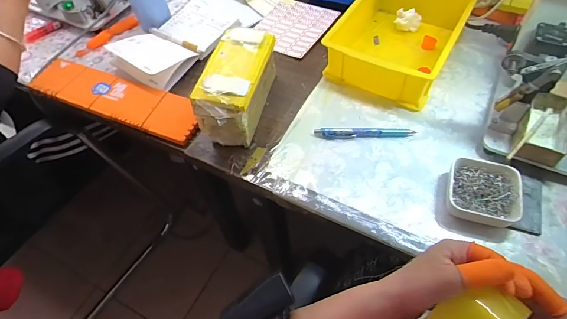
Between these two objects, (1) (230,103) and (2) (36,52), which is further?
(2) (36,52)

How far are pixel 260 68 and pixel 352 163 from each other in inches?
7.31

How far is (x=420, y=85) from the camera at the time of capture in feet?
1.654

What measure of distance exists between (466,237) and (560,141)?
0.546 ft

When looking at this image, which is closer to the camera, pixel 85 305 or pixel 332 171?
pixel 332 171

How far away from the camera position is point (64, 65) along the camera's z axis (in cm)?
66.0

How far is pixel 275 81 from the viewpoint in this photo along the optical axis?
0.600 meters

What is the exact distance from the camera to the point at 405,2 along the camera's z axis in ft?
2.082

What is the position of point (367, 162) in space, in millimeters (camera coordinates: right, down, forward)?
(117, 4, 493)

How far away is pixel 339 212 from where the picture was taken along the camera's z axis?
45.3 centimetres

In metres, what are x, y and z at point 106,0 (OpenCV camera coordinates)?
(-0.349, -0.314, 0.703)

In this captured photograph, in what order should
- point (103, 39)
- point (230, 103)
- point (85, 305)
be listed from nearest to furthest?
point (230, 103) → point (103, 39) → point (85, 305)

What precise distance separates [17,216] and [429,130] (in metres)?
0.788

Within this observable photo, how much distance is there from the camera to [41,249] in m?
1.139

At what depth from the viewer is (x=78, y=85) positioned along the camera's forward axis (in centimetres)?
62.7

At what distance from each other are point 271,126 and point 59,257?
0.977 m

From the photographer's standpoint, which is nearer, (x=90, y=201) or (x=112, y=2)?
(x=112, y=2)

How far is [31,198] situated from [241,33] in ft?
1.780

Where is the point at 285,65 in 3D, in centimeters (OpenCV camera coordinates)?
(0.4, -16.3, 61.8)

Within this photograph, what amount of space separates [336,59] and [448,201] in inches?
10.50

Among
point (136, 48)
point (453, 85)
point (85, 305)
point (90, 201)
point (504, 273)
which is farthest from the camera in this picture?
point (90, 201)

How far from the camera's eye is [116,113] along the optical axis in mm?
587

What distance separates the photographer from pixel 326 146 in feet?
1.699
